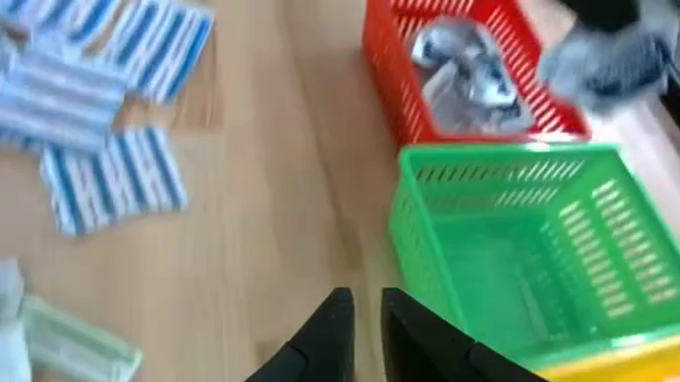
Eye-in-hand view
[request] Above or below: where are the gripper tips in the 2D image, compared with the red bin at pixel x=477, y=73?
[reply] Below.
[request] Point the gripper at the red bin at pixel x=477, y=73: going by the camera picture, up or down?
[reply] Up.
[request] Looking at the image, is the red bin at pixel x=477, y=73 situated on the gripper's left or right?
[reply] Right.
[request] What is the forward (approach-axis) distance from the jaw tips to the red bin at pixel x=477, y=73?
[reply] 189 millimetres.
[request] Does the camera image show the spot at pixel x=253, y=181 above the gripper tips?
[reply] Yes.
